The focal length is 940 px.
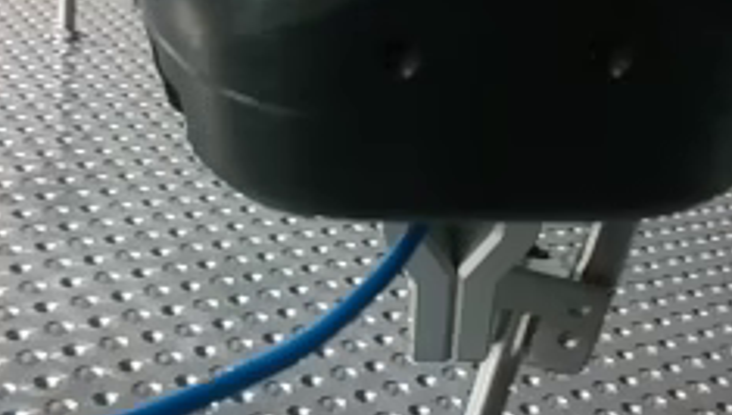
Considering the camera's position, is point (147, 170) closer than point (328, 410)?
No

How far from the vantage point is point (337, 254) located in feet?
1.404

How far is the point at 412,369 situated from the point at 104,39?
37.7 cm

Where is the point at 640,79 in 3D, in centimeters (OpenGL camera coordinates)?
(2.3, 1.1, -8.0)

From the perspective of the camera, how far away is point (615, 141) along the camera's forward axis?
0.275 ft

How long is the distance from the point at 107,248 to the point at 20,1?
340 mm

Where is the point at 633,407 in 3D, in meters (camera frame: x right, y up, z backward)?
(0.105, -0.078, -0.365)

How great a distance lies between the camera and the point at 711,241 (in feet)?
1.753

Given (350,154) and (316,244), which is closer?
(350,154)

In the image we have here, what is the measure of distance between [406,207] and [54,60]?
528 millimetres

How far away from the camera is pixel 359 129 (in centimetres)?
8.3

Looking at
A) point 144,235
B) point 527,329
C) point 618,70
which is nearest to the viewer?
point 618,70

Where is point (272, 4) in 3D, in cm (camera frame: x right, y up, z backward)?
(-0.7, 1.6, -7.7)

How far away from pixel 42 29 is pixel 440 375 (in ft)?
1.296

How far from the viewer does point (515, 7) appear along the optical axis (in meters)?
0.076

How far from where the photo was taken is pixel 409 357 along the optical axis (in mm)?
363

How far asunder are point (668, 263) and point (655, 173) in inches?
16.93

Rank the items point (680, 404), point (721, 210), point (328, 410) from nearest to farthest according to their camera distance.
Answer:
point (328, 410) < point (680, 404) < point (721, 210)

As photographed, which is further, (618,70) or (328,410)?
(328,410)

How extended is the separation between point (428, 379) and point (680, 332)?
141 millimetres

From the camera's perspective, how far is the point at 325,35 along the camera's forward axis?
7.8cm

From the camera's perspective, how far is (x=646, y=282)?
1.534 feet

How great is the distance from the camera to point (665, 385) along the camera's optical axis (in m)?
0.382
